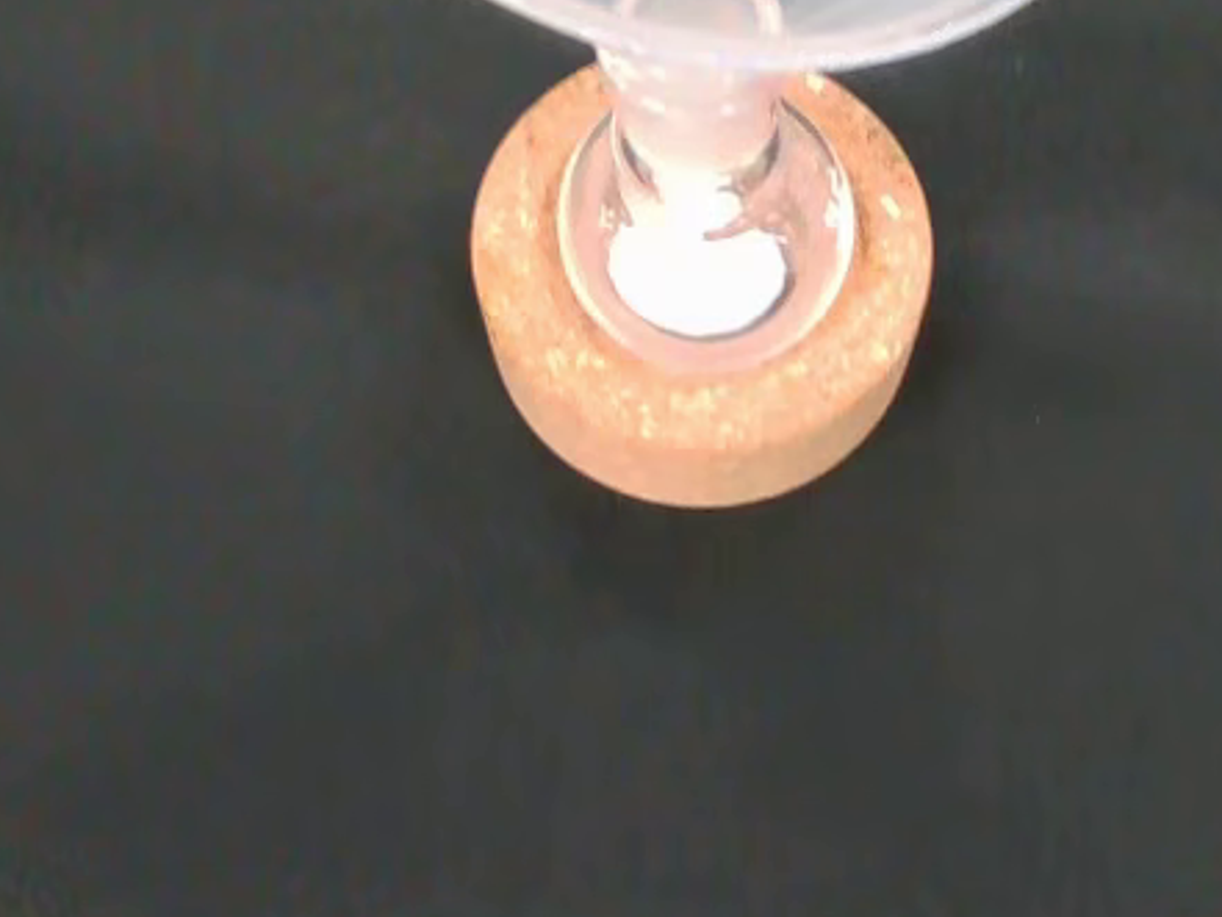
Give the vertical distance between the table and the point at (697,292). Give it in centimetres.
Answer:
3.3 centimetres
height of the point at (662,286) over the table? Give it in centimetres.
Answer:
3.4 centimetres
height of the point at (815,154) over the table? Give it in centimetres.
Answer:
4.2 centimetres
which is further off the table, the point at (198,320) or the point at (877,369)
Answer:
The point at (877,369)
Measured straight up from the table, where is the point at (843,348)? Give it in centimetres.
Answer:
2.8 centimetres
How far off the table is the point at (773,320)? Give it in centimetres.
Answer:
2.9 centimetres
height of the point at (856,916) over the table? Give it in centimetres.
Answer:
0.0 centimetres
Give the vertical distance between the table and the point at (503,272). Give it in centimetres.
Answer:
3.0 centimetres
